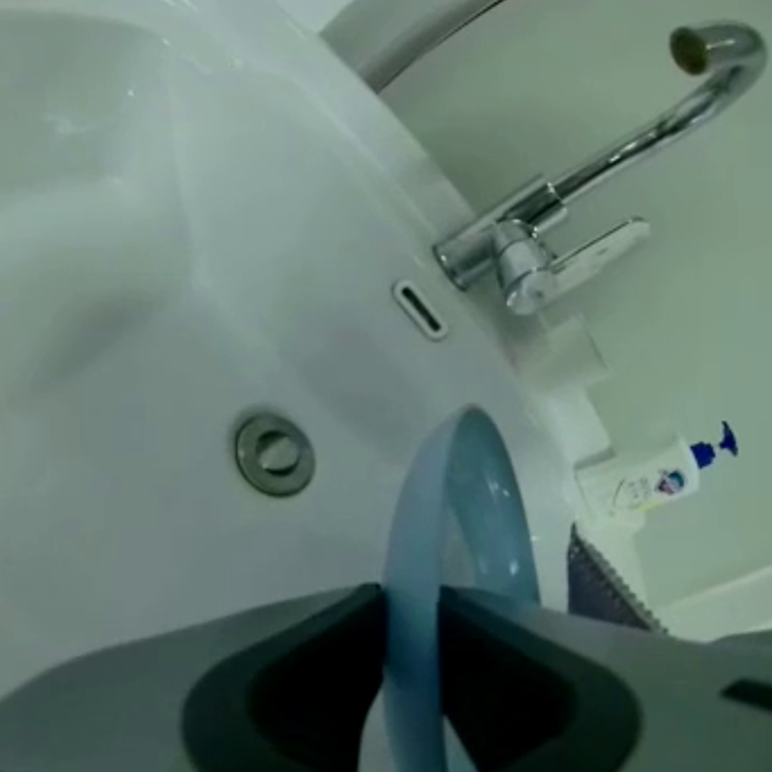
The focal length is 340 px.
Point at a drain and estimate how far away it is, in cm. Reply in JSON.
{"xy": [272, 451], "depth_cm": 23.7}
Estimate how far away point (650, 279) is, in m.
0.359
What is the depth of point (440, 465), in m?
0.119
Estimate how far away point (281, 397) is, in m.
0.258
